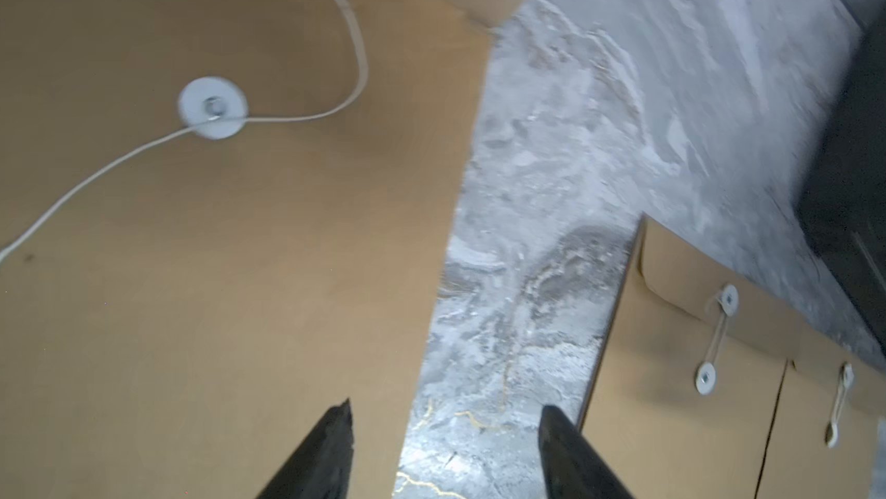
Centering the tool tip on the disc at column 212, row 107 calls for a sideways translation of 4in to the left.
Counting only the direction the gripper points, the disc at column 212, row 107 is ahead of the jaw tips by 4in.
